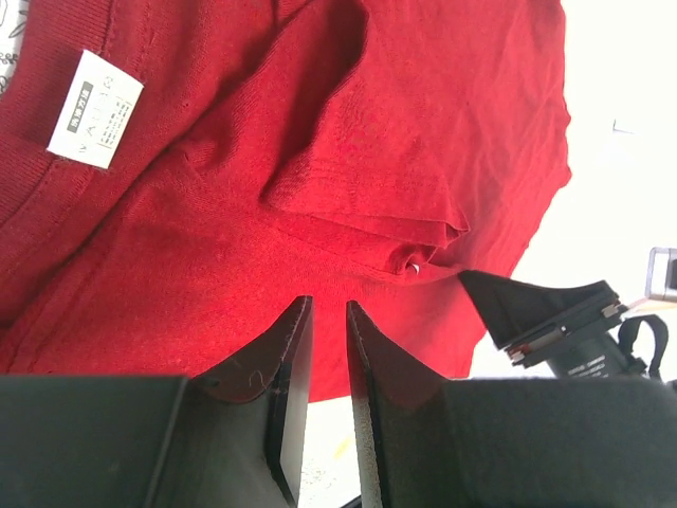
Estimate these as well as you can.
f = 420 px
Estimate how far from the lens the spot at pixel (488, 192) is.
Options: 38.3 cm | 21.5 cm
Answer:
38.3 cm
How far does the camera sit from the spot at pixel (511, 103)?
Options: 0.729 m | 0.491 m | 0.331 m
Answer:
0.331 m
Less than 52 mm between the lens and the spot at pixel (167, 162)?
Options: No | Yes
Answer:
No
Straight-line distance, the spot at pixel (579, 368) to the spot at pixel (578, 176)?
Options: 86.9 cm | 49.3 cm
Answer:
49.3 cm
